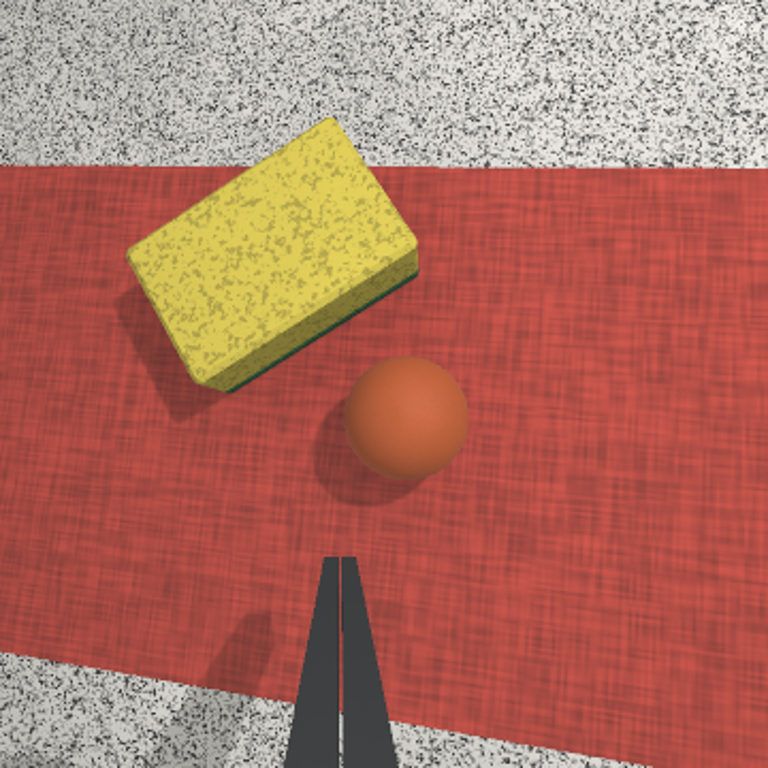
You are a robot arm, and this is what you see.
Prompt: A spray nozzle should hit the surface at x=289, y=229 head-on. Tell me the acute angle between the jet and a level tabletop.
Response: 90°

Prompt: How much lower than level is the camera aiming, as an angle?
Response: 81°

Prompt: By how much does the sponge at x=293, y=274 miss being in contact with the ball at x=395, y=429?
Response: 0.025 m

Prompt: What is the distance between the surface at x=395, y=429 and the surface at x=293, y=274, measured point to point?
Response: 0.065 m

